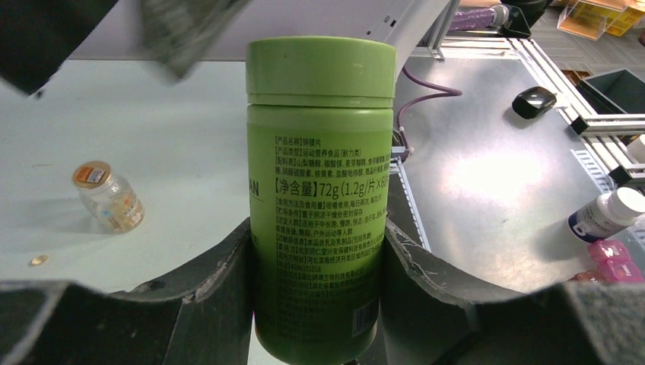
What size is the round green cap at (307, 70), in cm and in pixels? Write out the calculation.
True size ≈ 4.4 cm
Endpoints: (247, 68), (395, 74)
Apparent size = √((395 − 247)² + (74 − 68)²) = 148 px
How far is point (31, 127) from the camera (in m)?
0.493
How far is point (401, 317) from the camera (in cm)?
9.0
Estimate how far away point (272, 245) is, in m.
0.104
